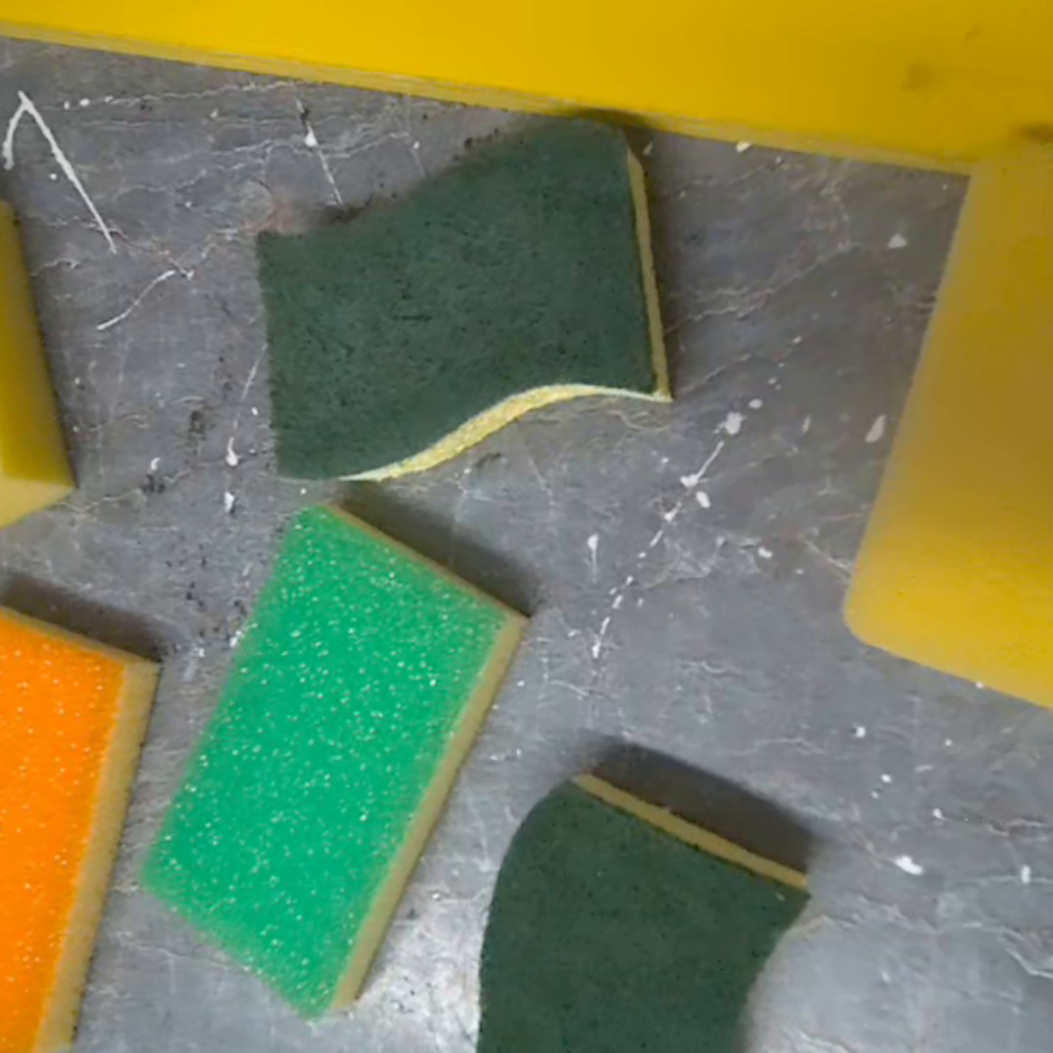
Question: Express, in the camera's frame, the shift needed to bring the bright green sponge at <376, 651> to the location of the orange sponge at <33, 709>: left/right, up/down, forward/back. Answer in mm.
Answer: 109 mm to the left, 20 mm down, 33 mm forward

Question: In the robot's view, is the bright green sponge at <376, 651> wider than 160 mm? Write 1 for yes and 0 for no.
Answer: 0

